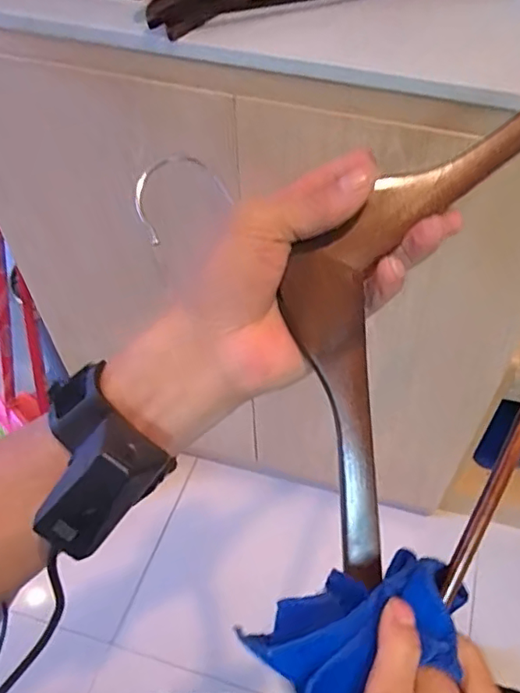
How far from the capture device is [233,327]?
26.9 centimetres

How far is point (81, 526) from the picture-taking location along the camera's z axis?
0.257 m

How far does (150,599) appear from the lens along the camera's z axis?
40.51 inches

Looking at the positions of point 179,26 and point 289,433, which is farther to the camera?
point 289,433

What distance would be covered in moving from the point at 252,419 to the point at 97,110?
48.3cm

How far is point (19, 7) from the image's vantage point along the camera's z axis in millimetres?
612

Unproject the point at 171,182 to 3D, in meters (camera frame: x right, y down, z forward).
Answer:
(-0.105, -0.196, 0.708)

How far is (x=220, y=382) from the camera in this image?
0.889 ft

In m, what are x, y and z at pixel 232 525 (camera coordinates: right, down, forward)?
(-0.054, 0.361, 1.109)

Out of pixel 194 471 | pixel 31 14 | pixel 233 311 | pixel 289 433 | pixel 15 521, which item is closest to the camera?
pixel 233 311

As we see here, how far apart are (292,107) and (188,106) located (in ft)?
0.373

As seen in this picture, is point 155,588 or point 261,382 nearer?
point 261,382

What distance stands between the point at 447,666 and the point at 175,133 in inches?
23.24

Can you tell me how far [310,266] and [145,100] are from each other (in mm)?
438

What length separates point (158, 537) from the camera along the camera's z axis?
43.01 inches

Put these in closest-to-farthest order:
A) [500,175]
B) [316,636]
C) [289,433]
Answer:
[316,636], [500,175], [289,433]

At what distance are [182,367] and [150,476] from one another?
0.053 metres

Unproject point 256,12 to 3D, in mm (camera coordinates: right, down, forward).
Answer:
(-1, -337, 601)

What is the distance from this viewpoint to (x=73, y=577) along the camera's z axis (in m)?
1.068

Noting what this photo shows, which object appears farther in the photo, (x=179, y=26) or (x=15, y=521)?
(x=179, y=26)

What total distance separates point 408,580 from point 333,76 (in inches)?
18.56

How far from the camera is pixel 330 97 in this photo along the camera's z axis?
560 millimetres

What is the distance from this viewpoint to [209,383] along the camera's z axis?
0.889 feet
